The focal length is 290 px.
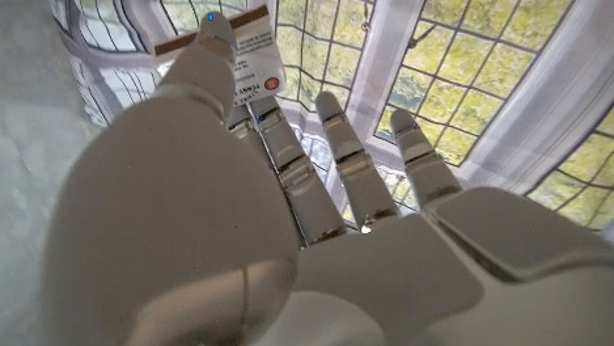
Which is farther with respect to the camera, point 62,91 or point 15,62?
point 62,91

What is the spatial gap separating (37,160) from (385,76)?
3.268 ft

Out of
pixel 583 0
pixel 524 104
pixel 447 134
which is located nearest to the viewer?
pixel 583 0

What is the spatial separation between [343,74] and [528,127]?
0.293m

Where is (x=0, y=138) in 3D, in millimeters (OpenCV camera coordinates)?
(-809, -85, 727)

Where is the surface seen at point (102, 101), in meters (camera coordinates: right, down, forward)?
(-0.589, -0.189, 0.806)

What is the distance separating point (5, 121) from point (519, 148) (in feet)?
3.796

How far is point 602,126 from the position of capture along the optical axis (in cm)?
43.0

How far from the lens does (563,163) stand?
1.544ft

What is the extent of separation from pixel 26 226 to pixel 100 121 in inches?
14.67

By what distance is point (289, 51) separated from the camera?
0.524 metres

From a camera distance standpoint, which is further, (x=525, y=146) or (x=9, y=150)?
(x=9, y=150)

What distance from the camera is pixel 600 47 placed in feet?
1.263

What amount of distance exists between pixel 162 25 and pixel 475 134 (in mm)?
608

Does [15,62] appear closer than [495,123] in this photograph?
No

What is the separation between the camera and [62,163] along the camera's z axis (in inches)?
35.15

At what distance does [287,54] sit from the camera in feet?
1.739

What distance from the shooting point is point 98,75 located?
73.0 cm

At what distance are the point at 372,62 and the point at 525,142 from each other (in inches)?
10.40

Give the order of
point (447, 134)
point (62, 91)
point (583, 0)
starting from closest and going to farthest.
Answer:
point (583, 0) < point (447, 134) < point (62, 91)

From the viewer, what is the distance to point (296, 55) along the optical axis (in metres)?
0.525

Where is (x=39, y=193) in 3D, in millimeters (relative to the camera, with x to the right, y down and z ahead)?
(-832, 57, 866)

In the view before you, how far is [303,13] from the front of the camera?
47.2cm
